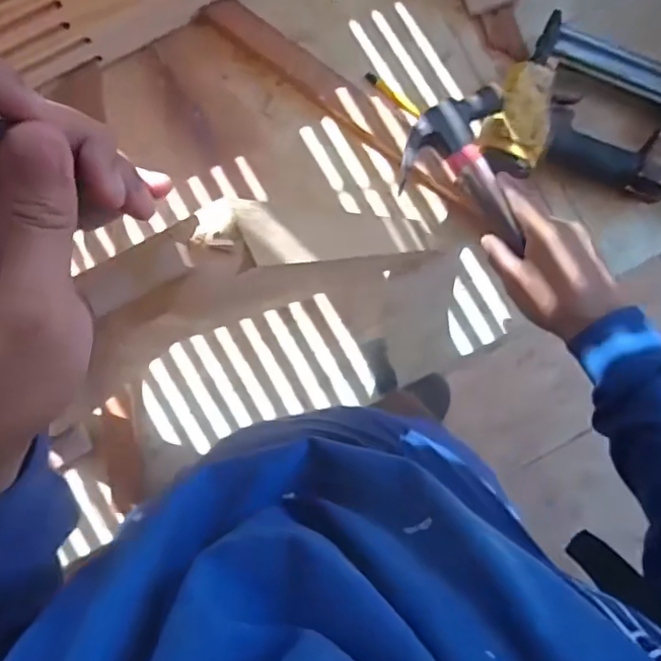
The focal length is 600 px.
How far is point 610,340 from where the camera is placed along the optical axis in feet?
1.471

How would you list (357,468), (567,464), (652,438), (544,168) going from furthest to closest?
(567,464)
(544,168)
(652,438)
(357,468)

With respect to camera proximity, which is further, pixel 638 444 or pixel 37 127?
pixel 638 444

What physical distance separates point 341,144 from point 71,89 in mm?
292

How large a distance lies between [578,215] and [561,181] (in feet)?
0.133

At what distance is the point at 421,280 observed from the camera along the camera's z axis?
0.632 m

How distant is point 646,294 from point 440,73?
3.831ft

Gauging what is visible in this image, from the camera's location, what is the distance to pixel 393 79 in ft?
2.113

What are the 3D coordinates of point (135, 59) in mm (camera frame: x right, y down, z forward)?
(-210, -291, 642)

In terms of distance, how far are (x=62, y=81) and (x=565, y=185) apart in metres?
0.545

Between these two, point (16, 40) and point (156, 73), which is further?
point (156, 73)

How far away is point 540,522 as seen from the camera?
1398mm

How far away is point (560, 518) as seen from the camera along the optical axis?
1.363 meters

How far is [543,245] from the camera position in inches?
18.96

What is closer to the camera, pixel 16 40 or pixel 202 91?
pixel 16 40

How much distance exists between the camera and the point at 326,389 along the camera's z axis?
0.635 m

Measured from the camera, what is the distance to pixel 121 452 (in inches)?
24.55

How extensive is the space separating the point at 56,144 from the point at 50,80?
0.512 meters

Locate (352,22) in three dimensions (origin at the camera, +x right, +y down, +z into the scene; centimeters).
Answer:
(2.3, -32.8, 64.4)

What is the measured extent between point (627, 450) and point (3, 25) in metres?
0.627

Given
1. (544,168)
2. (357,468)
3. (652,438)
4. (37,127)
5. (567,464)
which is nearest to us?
(37,127)

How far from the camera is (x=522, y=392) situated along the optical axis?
1.446m

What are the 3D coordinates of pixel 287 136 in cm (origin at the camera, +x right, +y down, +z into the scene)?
(-4.7, -20.9, 64.8)
